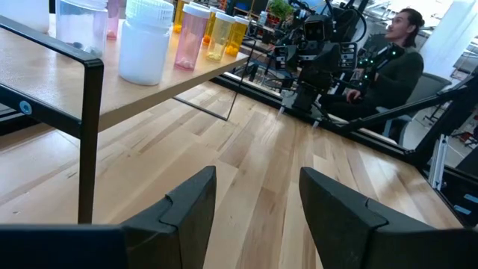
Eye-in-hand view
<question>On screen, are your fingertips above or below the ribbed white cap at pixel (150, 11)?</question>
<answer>Below.</answer>
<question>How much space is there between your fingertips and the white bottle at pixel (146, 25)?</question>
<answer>Approx. 5.3 in.</answer>
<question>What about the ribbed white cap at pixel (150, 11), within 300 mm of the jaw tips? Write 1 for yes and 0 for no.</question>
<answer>1</answer>
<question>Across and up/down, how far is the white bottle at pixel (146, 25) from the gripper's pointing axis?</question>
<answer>Left by 3.0 in, then up by 2.8 in.</answer>
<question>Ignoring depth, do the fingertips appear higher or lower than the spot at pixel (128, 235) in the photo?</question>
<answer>Higher.</answer>
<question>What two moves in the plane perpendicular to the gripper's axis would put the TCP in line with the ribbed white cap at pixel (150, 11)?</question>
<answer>Left by 2.8 in, then up by 3.1 in.</answer>
